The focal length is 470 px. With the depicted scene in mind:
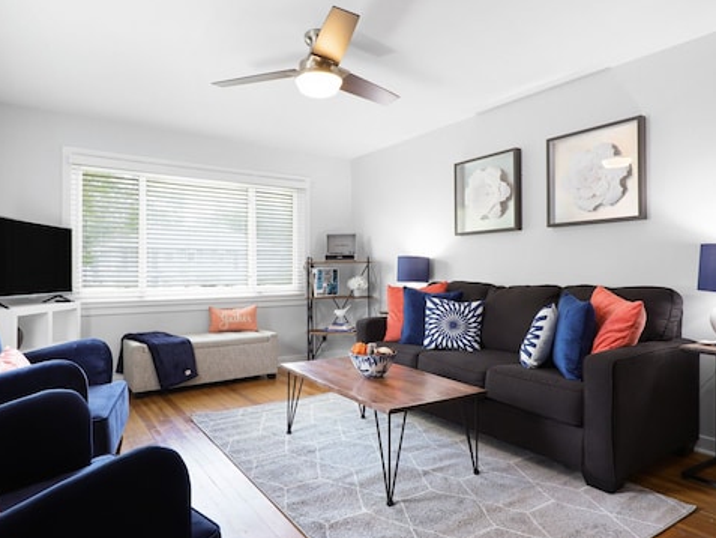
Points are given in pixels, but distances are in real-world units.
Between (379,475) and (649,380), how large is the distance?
55.7 inches

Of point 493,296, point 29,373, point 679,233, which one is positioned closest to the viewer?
point 29,373

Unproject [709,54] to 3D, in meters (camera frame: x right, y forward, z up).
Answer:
(2.00, 2.88, 1.22)

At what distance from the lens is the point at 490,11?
2557 millimetres

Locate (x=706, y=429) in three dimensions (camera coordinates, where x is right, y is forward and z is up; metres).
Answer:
(2.03, 2.88, -0.94)

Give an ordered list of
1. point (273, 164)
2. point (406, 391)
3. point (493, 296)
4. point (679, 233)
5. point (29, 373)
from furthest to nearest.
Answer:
point (273, 164) > point (493, 296) > point (679, 233) > point (406, 391) > point (29, 373)

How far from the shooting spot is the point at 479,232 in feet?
13.8

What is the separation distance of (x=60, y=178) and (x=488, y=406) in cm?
386

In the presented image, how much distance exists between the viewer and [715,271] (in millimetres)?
2488

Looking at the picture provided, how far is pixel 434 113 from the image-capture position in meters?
4.20

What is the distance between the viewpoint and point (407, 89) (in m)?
3.61

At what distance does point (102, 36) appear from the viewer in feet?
8.79

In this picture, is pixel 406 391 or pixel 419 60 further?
pixel 419 60

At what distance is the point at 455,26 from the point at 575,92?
4.24ft

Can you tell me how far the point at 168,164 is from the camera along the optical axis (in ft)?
14.7

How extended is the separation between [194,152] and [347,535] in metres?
3.90

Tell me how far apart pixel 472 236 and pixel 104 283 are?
11.0 ft

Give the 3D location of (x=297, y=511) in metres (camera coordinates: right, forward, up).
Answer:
(-0.27, 2.05, -1.07)

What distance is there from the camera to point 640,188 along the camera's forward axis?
3151mm

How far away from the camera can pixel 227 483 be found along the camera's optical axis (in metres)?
2.34

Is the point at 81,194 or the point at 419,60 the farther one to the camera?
the point at 81,194

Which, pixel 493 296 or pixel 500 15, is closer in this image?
pixel 500 15

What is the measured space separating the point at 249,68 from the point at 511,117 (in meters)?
2.12
